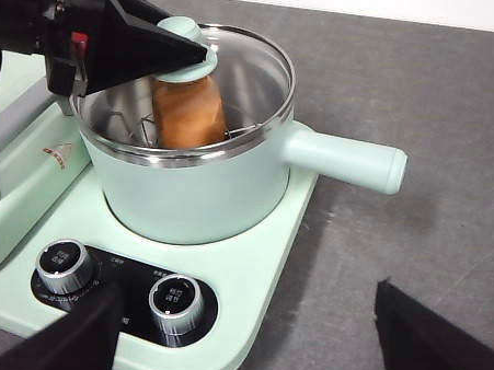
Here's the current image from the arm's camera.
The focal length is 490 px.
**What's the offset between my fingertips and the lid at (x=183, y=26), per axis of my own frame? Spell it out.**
left two inches / up two inches / forward nine inches

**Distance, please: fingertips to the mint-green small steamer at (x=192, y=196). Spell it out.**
eight inches

